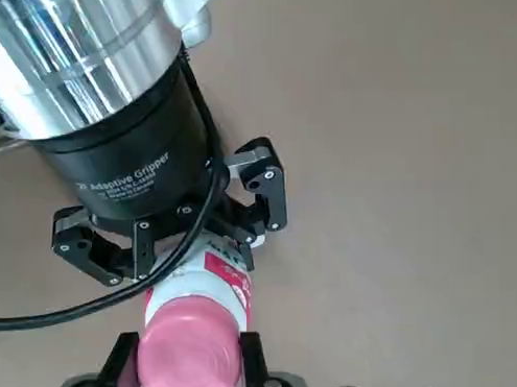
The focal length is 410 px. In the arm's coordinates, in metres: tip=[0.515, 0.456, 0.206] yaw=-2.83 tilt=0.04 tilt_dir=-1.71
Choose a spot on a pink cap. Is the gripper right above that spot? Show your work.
Pink cap: pixel (189, 363)
Spot straight below the gripper: (192, 348)
Gap right in the picture ≈ 0.000 m
Gap up in the picture ≈ -0.001 m
Picture right, in the arm's axes = (cos(yaw), sin(yaw)) = (cos(-2.83), sin(-2.83)) = (-0.952, -0.307)
Picture up, in the arm's axes = (-sin(yaw), cos(yaw)) = (0.307, -0.952)
Move = gap right · picture right + gap up · picture up = 0.000 · (-0.952, -0.307) + (-0.001) · (0.307, -0.952) = (0.000, 0.001) m
New position = tip + move = (0.515, 0.456) + (0.000, 0.001) = (0.515, 0.457) m
Length of the move = √(0.000² + 0.001²) = 0.001 m
Lined up (within 0.02 m)? 0.001 < 0.02, so yes
